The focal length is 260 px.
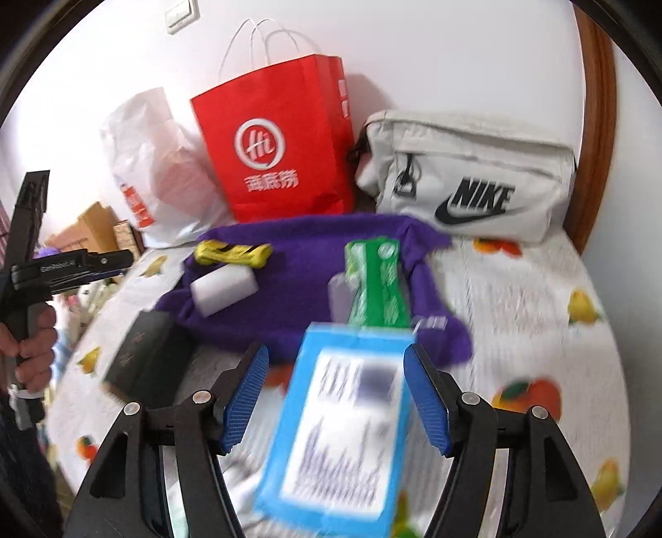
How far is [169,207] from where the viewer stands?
375 millimetres

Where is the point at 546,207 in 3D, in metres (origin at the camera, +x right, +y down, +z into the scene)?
(0.306, -0.108, 0.266)

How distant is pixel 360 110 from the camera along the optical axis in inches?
14.81

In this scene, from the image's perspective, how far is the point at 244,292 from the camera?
1.026 feet

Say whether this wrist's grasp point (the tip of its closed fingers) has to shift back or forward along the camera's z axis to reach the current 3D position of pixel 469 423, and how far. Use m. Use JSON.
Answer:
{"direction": "back", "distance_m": 0.068}

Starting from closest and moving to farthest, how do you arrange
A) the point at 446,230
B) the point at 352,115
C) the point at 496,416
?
the point at 496,416, the point at 446,230, the point at 352,115

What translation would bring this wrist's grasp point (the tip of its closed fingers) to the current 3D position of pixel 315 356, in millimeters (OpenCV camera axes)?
(-17, 20, 58)

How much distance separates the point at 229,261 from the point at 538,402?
40.1 centimetres

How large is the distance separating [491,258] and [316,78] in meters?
0.342

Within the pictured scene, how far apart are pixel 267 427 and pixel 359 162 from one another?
394mm

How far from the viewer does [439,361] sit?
0.219 m

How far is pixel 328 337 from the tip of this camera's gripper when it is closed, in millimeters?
69

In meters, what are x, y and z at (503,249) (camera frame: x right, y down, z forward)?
(0.250, -0.048, 0.320)

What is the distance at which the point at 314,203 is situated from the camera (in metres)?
0.390

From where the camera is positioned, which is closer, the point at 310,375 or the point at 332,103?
the point at 310,375

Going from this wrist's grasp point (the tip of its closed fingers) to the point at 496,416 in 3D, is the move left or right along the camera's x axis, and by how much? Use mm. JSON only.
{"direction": "right", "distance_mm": 49}

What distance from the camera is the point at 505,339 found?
225mm

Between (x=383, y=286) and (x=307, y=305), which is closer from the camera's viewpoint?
(x=383, y=286)

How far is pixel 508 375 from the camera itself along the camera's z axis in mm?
196

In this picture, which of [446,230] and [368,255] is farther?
[446,230]

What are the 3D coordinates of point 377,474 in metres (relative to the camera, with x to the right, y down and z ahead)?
(0.025, 0.118, 0.121)

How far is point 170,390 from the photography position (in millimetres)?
223

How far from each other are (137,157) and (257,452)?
0.477 m

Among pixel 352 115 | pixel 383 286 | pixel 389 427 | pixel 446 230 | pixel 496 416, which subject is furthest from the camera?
pixel 352 115

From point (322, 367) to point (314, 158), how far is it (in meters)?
0.288

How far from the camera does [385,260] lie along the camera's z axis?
269mm

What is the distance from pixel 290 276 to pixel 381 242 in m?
0.131
